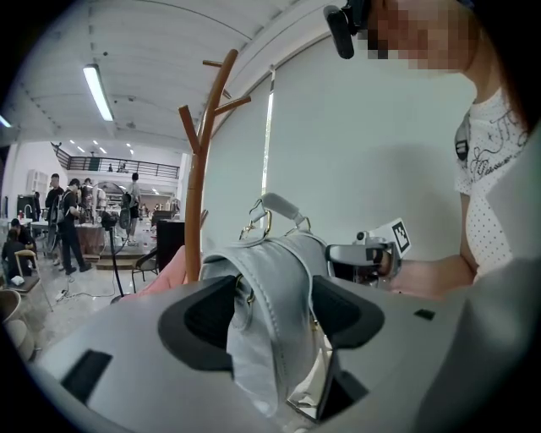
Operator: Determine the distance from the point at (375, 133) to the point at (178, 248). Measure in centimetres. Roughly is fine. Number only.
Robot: 181
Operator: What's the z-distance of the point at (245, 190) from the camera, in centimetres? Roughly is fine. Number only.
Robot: 102
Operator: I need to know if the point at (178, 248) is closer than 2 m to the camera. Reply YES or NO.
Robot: YES.
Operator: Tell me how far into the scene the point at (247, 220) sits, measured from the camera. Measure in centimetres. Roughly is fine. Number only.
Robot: 98
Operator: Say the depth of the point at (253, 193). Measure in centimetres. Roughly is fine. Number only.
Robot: 93
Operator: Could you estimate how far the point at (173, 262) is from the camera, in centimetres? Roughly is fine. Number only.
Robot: 87
